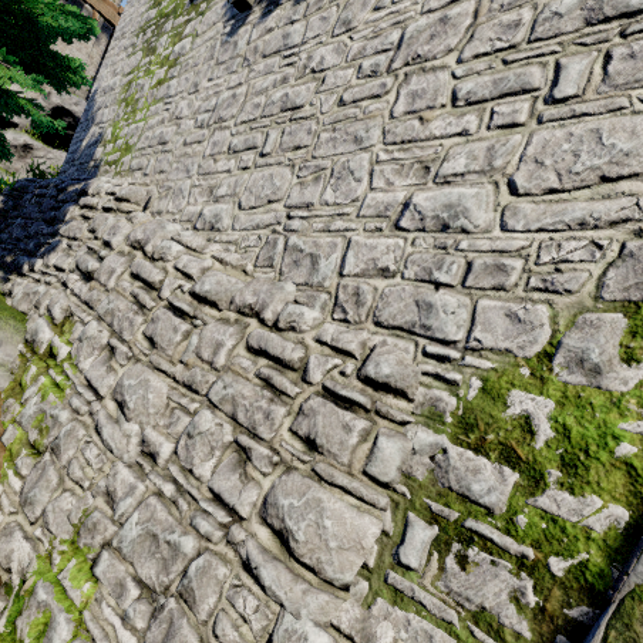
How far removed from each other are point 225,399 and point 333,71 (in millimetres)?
3991

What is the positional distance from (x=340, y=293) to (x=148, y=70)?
8.74m

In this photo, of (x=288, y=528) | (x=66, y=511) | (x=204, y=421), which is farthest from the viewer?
(x=66, y=511)

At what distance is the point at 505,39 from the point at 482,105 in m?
0.61

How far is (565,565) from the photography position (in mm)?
2463

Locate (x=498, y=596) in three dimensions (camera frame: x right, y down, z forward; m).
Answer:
(1.05, 1.64, 2.60)

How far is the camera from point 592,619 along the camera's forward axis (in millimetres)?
2305

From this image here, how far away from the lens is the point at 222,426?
4.21 meters

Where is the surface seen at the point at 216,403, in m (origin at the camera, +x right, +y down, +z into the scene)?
(-1.01, 0.80, 4.30)

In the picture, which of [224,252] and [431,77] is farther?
[224,252]

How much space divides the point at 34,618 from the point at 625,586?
487 centimetres

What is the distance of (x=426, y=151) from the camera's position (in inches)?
166

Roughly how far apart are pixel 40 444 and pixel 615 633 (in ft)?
19.5

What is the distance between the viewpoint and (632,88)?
127 inches

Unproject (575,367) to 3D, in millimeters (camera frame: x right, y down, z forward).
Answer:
(1543, 294, 2813)

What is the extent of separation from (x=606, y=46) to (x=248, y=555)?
4.53m

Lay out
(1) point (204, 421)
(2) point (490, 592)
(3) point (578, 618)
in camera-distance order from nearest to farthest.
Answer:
(3) point (578, 618) < (2) point (490, 592) < (1) point (204, 421)

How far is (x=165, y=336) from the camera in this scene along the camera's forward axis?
510 centimetres

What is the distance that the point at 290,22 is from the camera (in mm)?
6673

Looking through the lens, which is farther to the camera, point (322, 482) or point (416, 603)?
point (322, 482)

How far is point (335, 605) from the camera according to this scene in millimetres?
3062

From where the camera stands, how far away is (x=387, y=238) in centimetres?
415

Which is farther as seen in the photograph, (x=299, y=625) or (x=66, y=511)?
(x=66, y=511)
